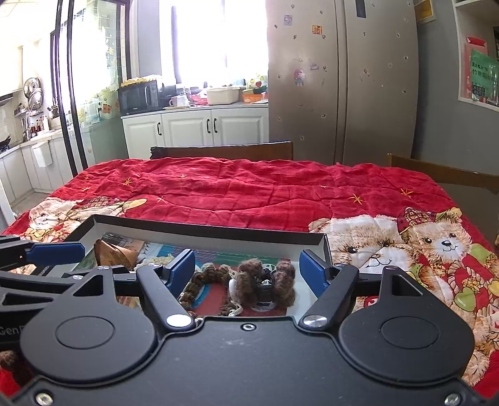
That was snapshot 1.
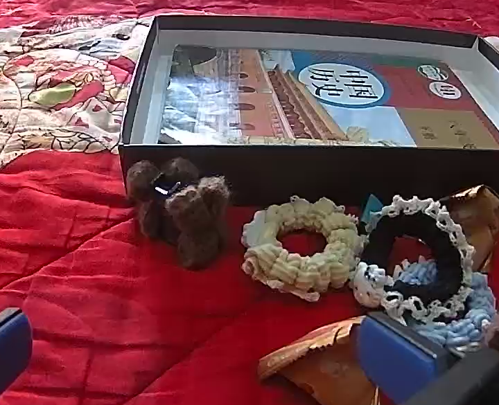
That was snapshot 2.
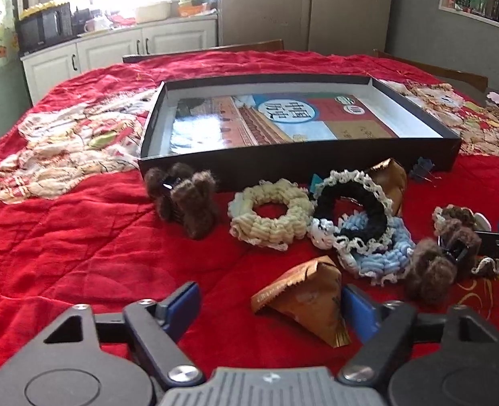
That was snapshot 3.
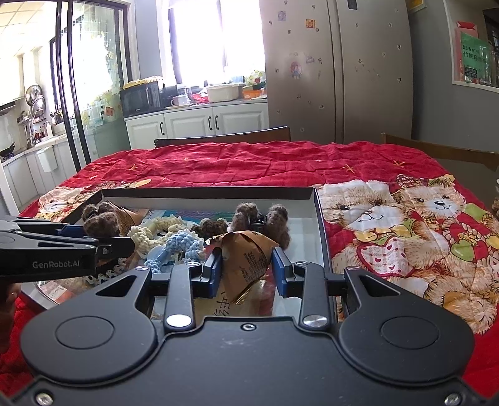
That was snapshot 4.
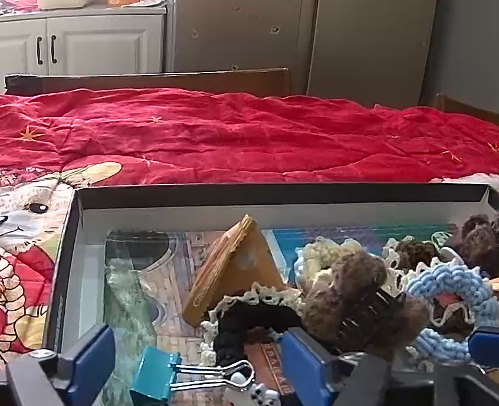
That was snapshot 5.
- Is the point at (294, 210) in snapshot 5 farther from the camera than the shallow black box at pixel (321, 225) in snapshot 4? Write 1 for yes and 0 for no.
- 1
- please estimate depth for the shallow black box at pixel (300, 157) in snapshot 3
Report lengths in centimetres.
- 23.7 cm.
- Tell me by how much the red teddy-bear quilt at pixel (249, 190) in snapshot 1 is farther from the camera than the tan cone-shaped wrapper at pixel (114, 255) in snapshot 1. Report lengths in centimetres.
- 19.6 cm.
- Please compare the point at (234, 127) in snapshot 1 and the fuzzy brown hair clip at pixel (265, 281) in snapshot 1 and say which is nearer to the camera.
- The fuzzy brown hair clip at pixel (265, 281) in snapshot 1.
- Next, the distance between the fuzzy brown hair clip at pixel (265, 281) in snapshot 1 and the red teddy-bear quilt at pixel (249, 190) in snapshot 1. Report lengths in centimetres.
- 23.9 cm.
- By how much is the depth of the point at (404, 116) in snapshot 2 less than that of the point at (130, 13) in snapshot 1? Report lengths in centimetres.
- 119.5 cm.
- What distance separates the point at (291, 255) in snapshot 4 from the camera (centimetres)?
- 21.0 cm.
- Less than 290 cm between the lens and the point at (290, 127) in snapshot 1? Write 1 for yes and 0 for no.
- 1
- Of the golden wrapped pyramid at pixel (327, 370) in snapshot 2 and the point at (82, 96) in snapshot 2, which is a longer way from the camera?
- The point at (82, 96) in snapshot 2.
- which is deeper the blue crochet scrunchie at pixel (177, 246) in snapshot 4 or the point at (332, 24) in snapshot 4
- The point at (332, 24) in snapshot 4.
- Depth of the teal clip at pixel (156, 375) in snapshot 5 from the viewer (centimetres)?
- 16.3 cm.
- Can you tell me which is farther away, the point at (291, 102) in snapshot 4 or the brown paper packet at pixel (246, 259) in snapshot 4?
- The point at (291, 102) in snapshot 4.
